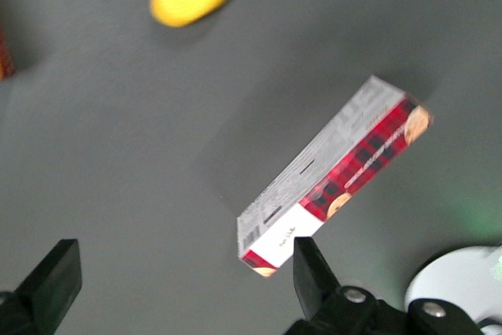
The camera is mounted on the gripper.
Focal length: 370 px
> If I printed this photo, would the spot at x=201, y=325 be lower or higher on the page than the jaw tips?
Lower.
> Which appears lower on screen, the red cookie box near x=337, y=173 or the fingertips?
The fingertips.
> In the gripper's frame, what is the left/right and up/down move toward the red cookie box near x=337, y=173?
Right by 5.3in, down by 1.1in.
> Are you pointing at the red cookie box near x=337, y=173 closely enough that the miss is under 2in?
Nope.
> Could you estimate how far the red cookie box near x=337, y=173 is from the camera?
Approximately 13.7in.
